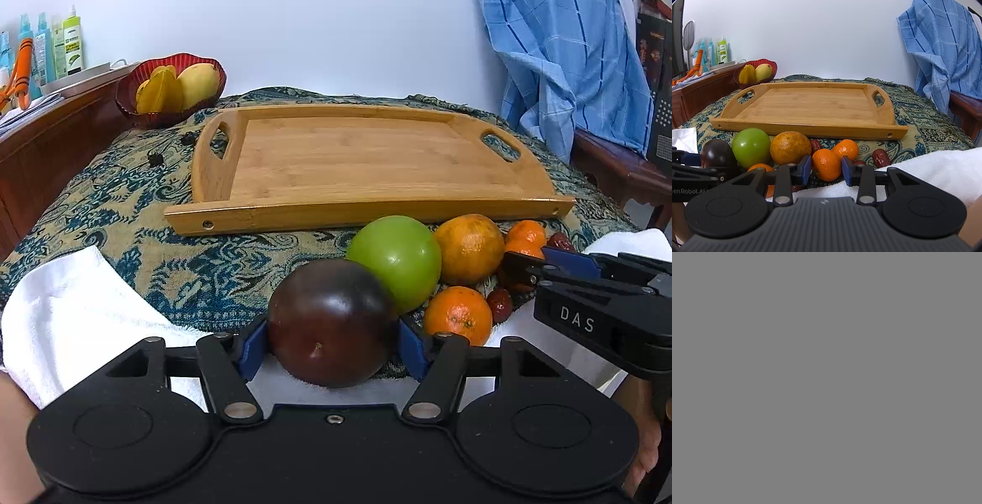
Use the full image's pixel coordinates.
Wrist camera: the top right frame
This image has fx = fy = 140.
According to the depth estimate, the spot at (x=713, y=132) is 244 millimetres from the camera.
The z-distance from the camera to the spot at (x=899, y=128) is 204 millimetres.
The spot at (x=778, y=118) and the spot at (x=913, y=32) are 777 millimetres apart.
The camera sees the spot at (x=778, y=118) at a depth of 269 millimetres.
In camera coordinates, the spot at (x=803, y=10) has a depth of 603 millimetres.
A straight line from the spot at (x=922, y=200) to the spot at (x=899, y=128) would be 173 millimetres long.
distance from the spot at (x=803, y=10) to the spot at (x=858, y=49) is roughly 378 millimetres
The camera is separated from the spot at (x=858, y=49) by 677 millimetres.
